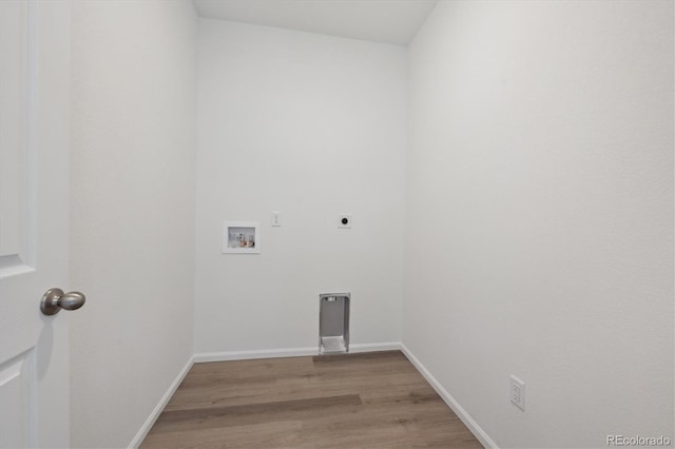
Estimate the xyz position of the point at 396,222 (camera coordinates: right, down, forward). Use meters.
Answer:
(0.52, -0.01, 2.42)

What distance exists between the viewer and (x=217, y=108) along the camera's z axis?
213 centimetres

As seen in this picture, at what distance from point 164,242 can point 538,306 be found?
6.37 feet

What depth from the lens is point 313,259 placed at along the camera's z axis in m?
2.31

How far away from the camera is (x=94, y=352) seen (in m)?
1.04

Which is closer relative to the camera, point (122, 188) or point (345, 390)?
point (122, 188)

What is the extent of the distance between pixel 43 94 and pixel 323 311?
2.09 metres

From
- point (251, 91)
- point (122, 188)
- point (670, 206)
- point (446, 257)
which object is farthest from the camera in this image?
point (251, 91)

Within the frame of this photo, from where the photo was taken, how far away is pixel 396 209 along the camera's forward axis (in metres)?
2.42

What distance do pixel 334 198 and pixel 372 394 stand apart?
1.48 metres

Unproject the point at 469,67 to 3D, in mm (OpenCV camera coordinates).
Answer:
(777, -920, 1589)

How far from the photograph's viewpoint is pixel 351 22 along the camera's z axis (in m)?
2.11

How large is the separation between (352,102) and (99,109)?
176cm

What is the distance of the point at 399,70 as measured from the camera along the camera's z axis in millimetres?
2400

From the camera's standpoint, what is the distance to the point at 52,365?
681 millimetres

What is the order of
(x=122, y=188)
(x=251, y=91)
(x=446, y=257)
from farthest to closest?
(x=251, y=91)
(x=446, y=257)
(x=122, y=188)

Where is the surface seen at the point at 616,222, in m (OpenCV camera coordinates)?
(0.89, -0.01, 0.87)

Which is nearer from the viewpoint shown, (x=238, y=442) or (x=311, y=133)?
(x=238, y=442)

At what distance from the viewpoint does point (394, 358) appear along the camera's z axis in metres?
2.28

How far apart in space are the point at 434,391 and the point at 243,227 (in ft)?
6.07

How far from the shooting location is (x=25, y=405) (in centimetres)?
61

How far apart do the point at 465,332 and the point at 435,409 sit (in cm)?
54
